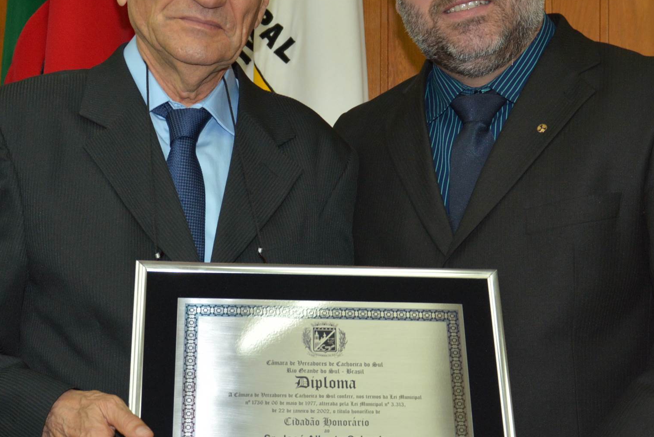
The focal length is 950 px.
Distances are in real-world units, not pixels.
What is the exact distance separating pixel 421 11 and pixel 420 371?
950mm

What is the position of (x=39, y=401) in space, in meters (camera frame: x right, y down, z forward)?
(-0.49, 0.31, 1.66)

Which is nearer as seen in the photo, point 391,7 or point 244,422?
point 244,422

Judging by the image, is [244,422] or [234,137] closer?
[244,422]

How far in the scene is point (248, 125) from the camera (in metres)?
2.07

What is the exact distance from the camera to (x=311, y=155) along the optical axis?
2.12 metres

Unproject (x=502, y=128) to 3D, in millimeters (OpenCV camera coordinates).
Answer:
(377, -192, 2025)

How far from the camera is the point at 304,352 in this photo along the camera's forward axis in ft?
5.36

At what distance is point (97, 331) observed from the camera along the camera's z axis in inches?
71.4

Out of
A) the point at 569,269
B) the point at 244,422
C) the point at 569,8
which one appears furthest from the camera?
the point at 569,8

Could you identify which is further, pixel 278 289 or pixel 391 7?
pixel 391 7

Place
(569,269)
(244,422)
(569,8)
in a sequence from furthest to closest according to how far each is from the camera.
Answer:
(569,8) → (569,269) → (244,422)

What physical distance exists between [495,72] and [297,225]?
2.02 feet

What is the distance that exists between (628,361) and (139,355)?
0.97m

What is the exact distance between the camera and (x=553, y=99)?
2.02 meters

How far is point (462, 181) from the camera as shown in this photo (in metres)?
2.05

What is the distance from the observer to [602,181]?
1.93m

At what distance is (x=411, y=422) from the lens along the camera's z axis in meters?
1.62

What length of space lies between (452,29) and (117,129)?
2.59 feet

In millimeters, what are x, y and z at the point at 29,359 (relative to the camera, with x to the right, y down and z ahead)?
(-571, 269, 1866)

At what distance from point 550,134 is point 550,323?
40cm

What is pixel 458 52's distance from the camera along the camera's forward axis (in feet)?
7.08

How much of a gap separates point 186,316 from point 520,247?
0.69 m
